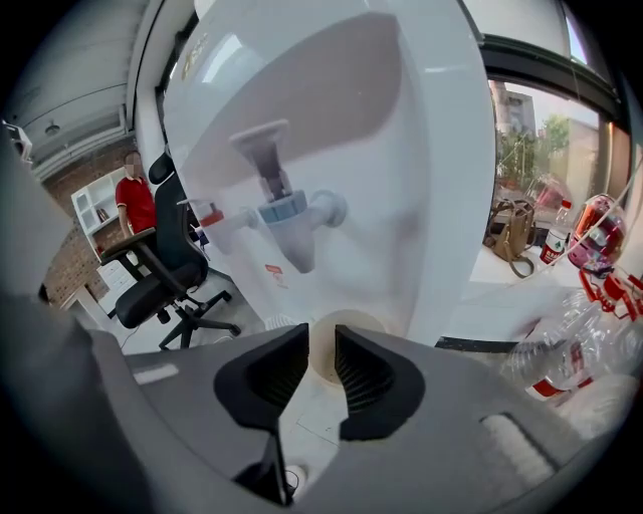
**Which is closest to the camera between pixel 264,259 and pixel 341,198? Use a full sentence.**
Comparing pixel 264,259 and pixel 341,198, the smaller distance from the camera belongs to pixel 341,198.

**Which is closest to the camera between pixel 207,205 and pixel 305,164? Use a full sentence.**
Comparing pixel 207,205 and pixel 305,164, the smaller distance from the camera belongs to pixel 305,164.

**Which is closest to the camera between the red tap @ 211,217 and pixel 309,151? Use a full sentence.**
Comparing the red tap @ 211,217 and pixel 309,151, the smaller distance from the camera belongs to pixel 309,151.

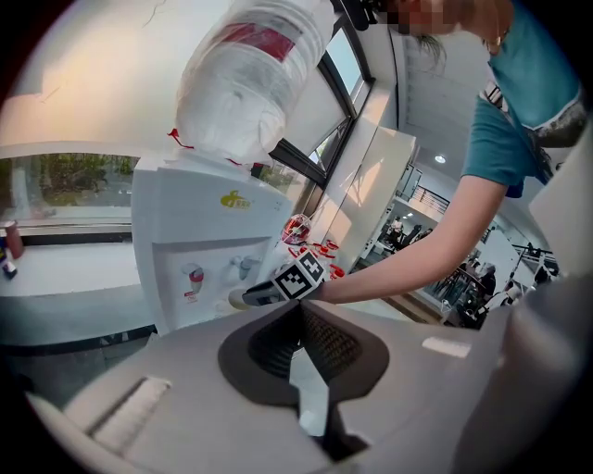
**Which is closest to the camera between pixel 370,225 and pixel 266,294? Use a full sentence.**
Comparing pixel 370,225 and pixel 266,294, the smaller distance from the camera belongs to pixel 266,294.

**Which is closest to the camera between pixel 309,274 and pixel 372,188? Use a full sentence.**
Comparing pixel 309,274 and pixel 372,188, the smaller distance from the camera belongs to pixel 309,274.

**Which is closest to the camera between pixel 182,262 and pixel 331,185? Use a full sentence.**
Comparing pixel 182,262 and pixel 331,185, the smaller distance from the camera belongs to pixel 182,262.

